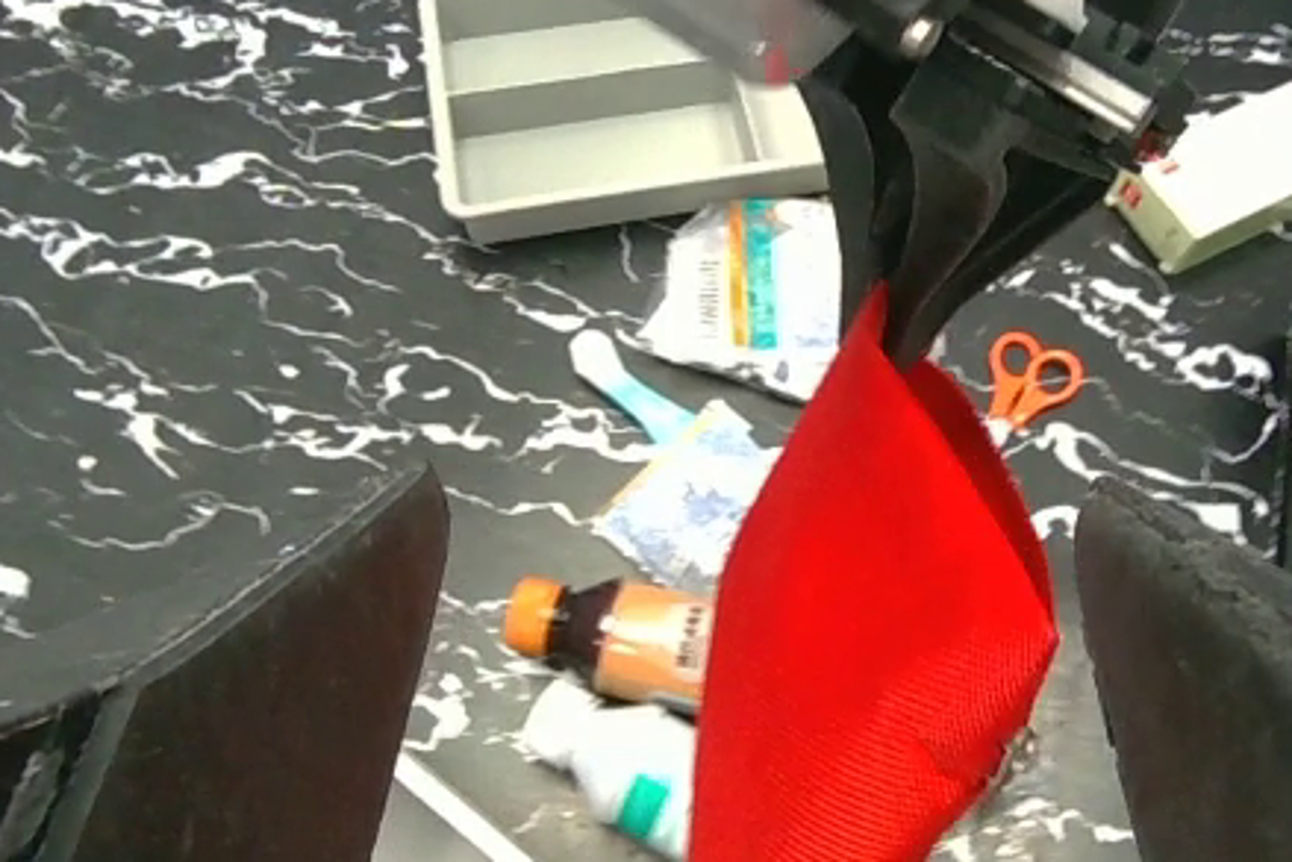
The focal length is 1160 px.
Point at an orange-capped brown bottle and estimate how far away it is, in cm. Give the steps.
Pixel: (634, 636)
Endpoints: (595, 690), (621, 582)
Size in pixels = sqrt((621 - 595)^2 + (690 - 582)^2) = 111 px
True size: about 4.1 cm
Distance from the camera = focal length * true size / size in pixels = 1160 * 4.1 / 111 = 42.8 cm
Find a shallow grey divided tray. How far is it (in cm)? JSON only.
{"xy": [575, 116], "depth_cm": 58.3}
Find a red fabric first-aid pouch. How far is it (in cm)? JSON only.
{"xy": [884, 645], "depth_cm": 21.3}
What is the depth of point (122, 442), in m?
0.496
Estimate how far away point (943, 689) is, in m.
0.199
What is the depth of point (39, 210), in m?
0.547
